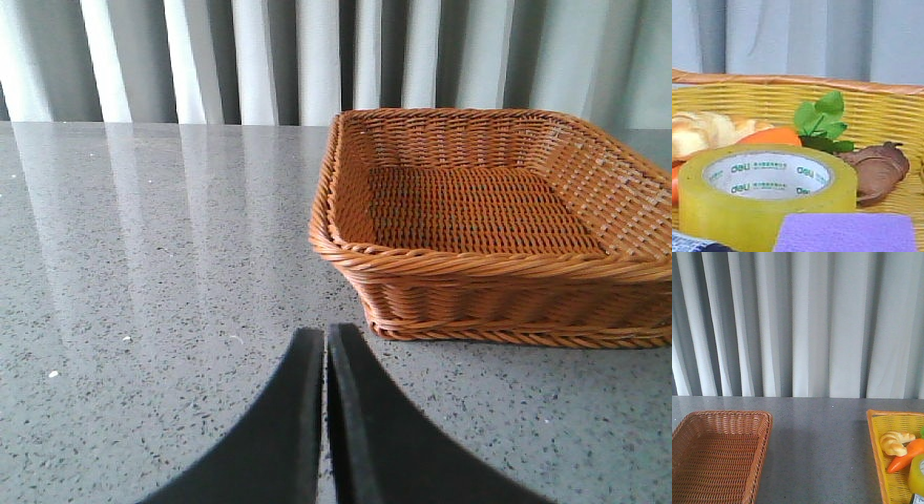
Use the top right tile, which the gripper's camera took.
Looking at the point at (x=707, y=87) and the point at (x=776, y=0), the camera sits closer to the point at (x=707, y=87).
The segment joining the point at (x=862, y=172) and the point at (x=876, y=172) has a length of 0.012 meters.
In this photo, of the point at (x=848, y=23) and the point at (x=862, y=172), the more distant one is the point at (x=848, y=23).
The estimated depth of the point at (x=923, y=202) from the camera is 0.441 meters.
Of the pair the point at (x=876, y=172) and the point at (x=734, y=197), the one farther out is the point at (x=876, y=172).
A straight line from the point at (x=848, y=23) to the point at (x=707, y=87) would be 0.254 meters long.
